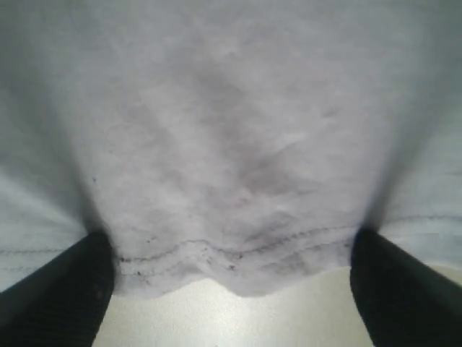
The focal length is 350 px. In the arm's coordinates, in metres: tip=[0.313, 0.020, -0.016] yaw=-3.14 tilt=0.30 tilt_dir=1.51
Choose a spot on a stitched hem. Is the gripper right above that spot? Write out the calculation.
Stitched hem: pixel (231, 260)
Going straight down, the gripper lands at: (234, 259)
Offset right in the picture ≈ -0.001 m
Offset up in the picture ≈ 0.001 m
Picture right, in the arm's axes = (cos(yaw), sin(yaw)) = (cos(-3.14), sin(-3.14)) = (-1.000, -0.002)
Picture up, in the arm's axes = (-sin(yaw), cos(yaw)) = (0.002, -1.000)
Move = offset right × picture right + offset up × picture up = -0.001 × (-1.000, -0.002) + 0.001 × (0.002, -1.000) = (0.001, -0.001) m
New position = tip + move = (0.313, 0.020) + (0.001, -0.001) = (0.314, 0.019) m
Distance to move = √(0.001² + (-0.001)²) = 0.001 m
Lined up (within 0.02 m)? 0.001 < 0.02, so yes
